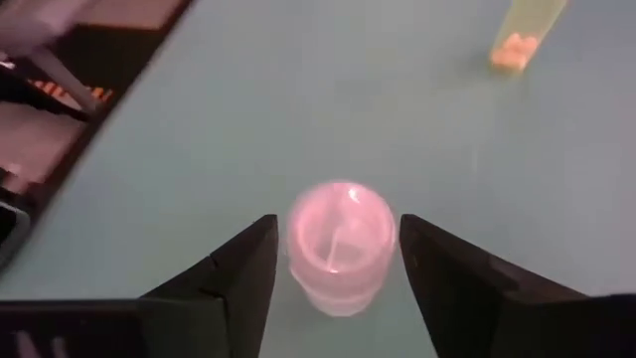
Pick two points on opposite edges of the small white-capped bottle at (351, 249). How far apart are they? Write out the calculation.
True size ≈ 3.0 cm
Edges: (287, 249), (395, 249)
Size in the image = 395 - 287 = 108 px
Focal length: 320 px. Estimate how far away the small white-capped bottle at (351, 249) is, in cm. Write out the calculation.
Distance = focal length × true size / size in the image = 320 × 3.0 / 108 = 8.9 cm
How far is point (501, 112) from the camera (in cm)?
17.8
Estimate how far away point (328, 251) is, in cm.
9.0
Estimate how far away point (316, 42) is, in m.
0.219
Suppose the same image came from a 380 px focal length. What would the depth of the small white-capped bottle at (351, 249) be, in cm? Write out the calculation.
Distance = focal length × true size / size in the image = 380 × 3.0 / 108 = 10.6 cm
